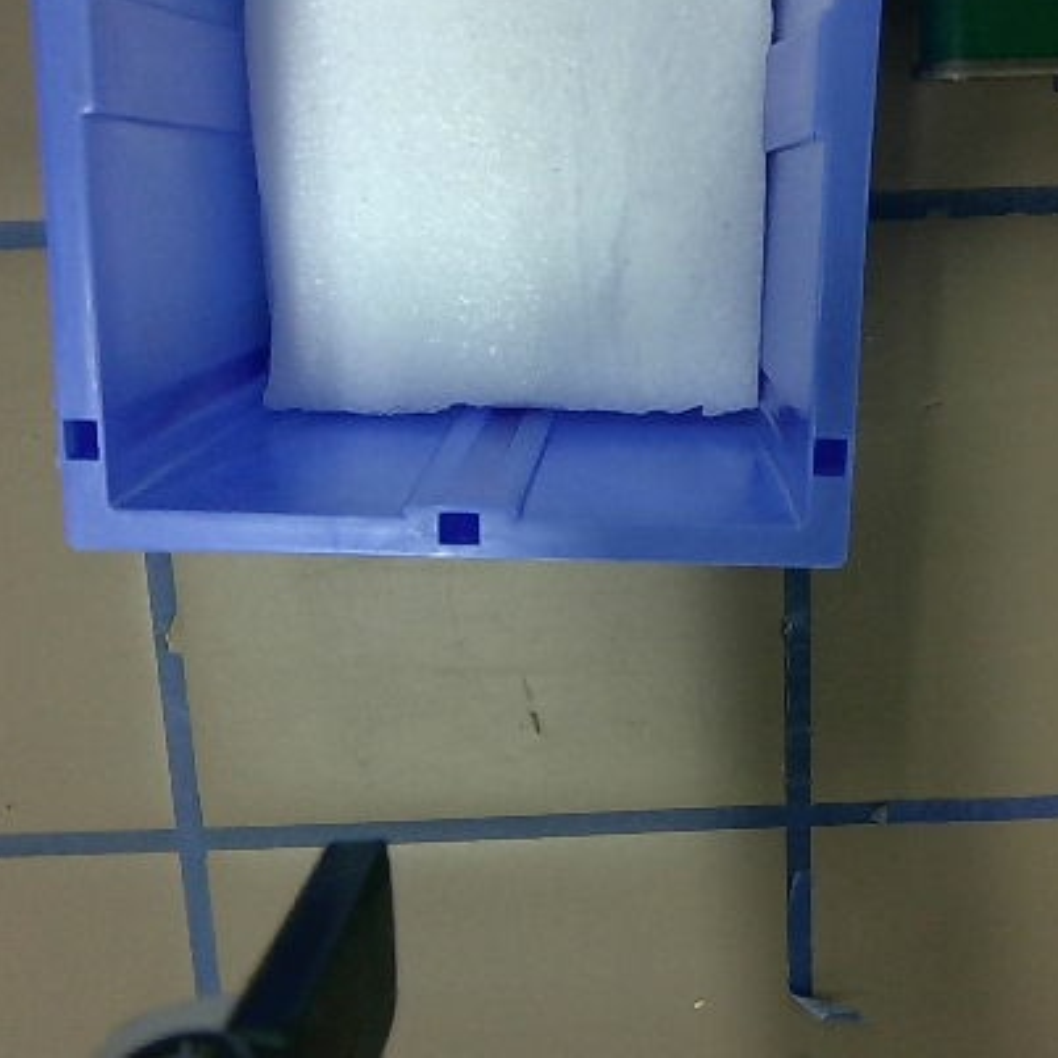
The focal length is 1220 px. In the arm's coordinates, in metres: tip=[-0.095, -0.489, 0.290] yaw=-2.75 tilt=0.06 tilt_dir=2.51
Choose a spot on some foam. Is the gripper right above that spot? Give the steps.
Foam: at (509, 19)
Going straight down, the gripper lands at: (694, 557)
Offset right in the image: about -0.050 m
Offset up in the image: about 0.149 m
Image right, in the arm's axes = (cos(yaw), sin(yaw)) = (cos(-2.75), sin(-2.75)) = (-0.924, -0.382)
Image up, in the arm's axes = (-sin(yaw), cos(yaw)) = (0.382, -0.924)
Move = offset right * image right + offset up * image up = -0.050 * (-0.924, -0.382) + 0.149 * (0.382, -0.924) = (0.103, -0.119) m
Target = tip + move = (-0.095, -0.489) + (0.103, -0.119) = (0.008, -0.608) m
Distance to move = sqrt(0.103^2 + (-0.119)^2) = 0.157 m
Lined up (within 0.02 m)? 0.157 >= 0.02, so no
